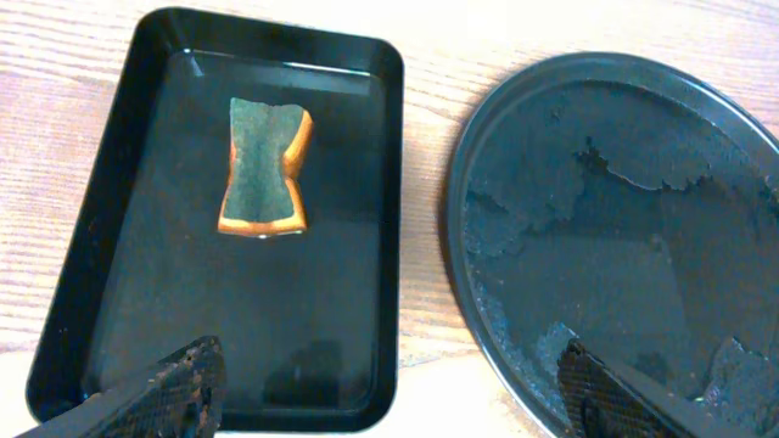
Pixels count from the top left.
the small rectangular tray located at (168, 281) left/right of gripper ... left
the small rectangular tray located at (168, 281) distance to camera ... 0.256 metres
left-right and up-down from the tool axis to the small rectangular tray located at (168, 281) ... left: 0.146 metres and down: 0.076 metres
